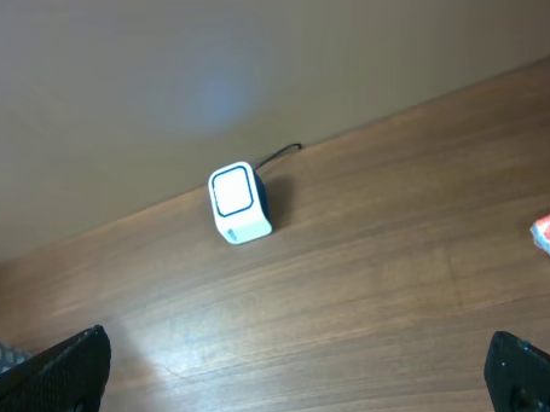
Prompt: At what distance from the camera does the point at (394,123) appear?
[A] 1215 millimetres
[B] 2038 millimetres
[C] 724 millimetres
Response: [C] 724 millimetres

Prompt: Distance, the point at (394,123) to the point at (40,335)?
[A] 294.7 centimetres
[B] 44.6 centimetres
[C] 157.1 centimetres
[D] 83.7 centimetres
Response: [D] 83.7 centimetres

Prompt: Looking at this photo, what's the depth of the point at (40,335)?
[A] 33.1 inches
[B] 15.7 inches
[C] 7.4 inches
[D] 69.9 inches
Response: [A] 33.1 inches

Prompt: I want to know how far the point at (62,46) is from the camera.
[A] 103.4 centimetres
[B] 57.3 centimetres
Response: [B] 57.3 centimetres

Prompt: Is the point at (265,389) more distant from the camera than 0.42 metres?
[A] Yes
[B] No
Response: [A] Yes

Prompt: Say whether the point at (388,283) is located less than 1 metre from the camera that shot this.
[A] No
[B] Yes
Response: [B] Yes

